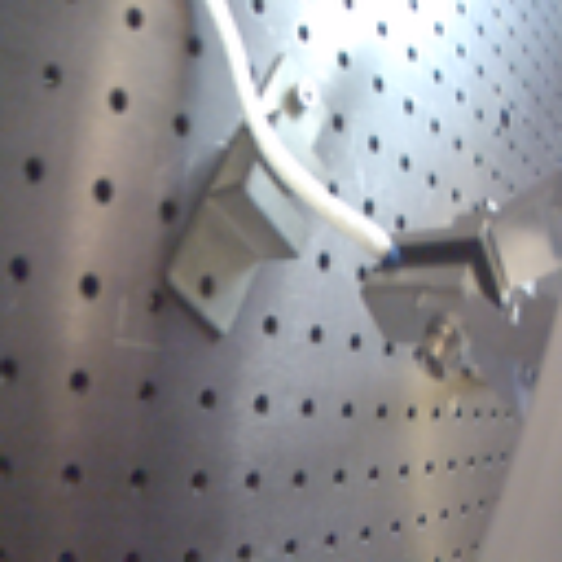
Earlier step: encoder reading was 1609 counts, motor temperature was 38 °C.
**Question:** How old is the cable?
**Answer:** Can't tell from the photo.

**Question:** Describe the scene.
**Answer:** A grey metallic surface covered in rows of dark holes fills most of the view, with a bright glare near the top. A pale, angular bracket-like piece sits on it, and a white cable curves past to a metallic fixture on the right. A smooth pale shape is partly visible in the lower right corner.

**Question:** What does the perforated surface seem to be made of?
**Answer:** Metal, by its look.

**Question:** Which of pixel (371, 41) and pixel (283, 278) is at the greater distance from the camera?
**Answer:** pixel (371, 41)

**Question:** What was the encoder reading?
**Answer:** The encoder reading was 1609 counts.

